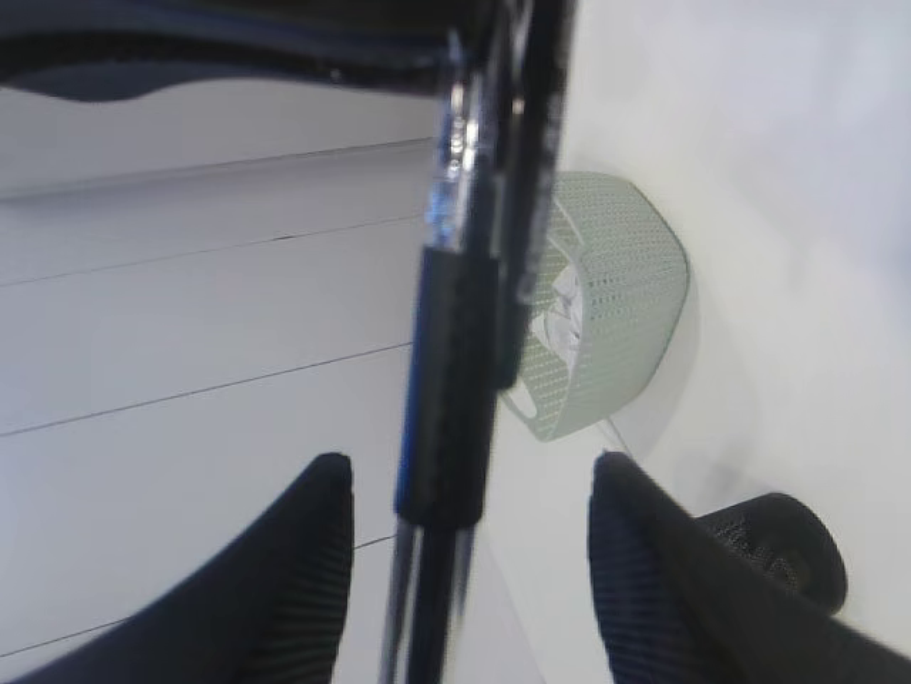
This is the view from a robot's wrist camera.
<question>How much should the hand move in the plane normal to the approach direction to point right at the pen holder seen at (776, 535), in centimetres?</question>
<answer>To center the pen holder seen at (776, 535) on the tool axis, the gripper moves 19.0 centimetres to the right and 20.2 centimetres down.</answer>
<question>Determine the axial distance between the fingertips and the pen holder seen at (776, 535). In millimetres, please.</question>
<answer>Still 251 millimetres.</answer>
